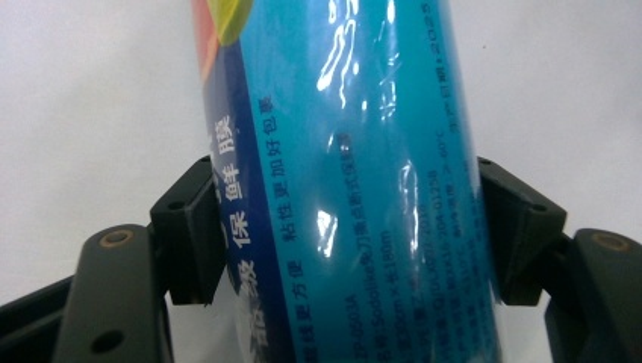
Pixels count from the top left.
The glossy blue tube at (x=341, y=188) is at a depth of 58 mm.
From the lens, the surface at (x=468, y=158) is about 65 mm away.
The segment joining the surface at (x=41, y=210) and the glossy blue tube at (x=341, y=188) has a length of 101 mm.
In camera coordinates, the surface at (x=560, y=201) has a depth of 116 mm.
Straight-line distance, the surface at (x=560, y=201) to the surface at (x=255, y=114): 114 mm.
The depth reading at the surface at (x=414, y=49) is 60 mm.
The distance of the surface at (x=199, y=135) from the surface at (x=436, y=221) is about 79 mm.
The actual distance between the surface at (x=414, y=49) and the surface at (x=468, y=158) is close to 24 mm.
